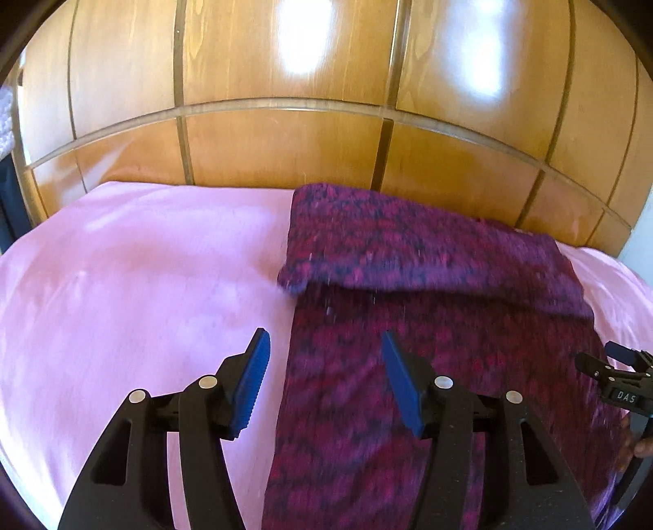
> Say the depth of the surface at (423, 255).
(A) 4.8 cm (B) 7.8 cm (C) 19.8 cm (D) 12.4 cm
C
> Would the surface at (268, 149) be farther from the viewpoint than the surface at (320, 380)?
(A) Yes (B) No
A
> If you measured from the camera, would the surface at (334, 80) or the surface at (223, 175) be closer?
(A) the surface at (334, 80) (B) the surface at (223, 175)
A
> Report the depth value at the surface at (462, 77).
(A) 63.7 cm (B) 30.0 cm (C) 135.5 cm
B
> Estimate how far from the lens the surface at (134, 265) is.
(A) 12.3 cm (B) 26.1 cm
B
